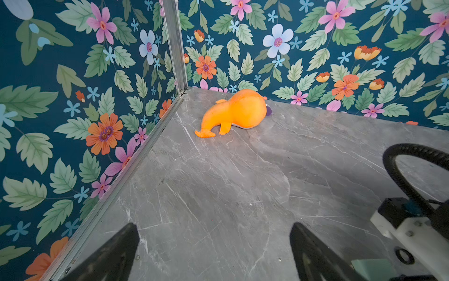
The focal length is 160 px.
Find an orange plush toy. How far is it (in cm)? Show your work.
Location: (242, 111)
Opposite edges: (201, 126), (265, 102)
Size in the image = √((265 - 201)² + (126 - 102)²) = 68 px
Physical size ≈ 19.8 cm
Distance from the camera = focal length · physical size / size in the image = 160 · 19.8 / 68 = 46.6 cm
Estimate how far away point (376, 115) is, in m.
0.536
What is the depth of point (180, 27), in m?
0.553
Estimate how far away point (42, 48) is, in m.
0.252
